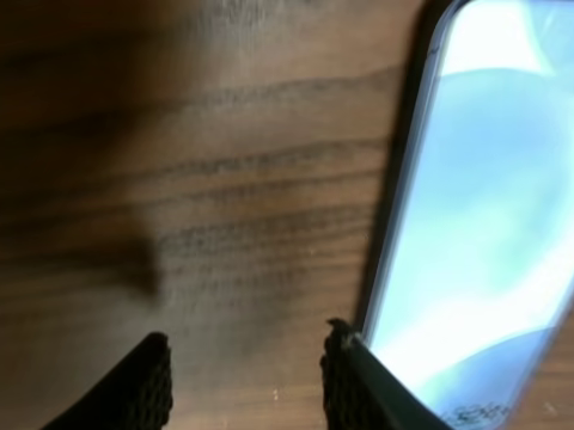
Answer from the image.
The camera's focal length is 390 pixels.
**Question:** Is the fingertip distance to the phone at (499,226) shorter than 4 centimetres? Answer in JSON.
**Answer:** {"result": false}

